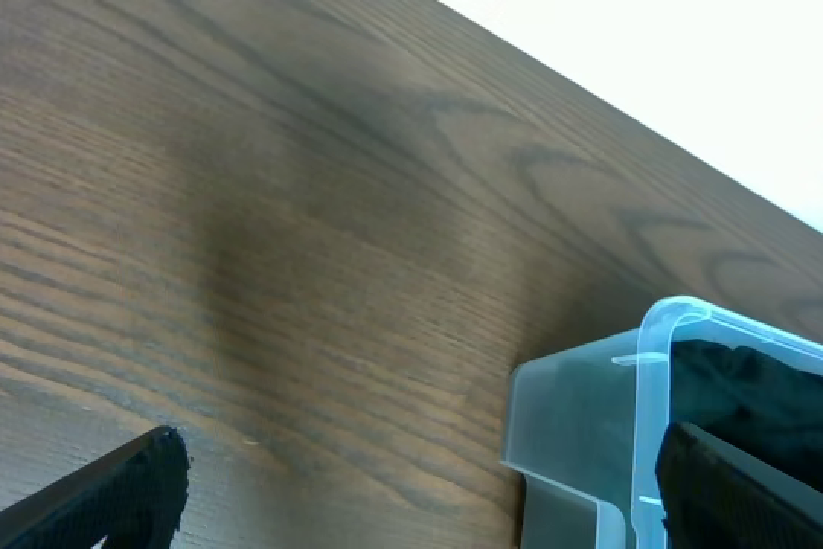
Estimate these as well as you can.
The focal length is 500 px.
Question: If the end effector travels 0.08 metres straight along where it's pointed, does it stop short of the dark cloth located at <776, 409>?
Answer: Yes.

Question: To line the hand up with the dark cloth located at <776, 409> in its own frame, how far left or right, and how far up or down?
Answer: Right: 0.189 metres and down: 0.102 metres.

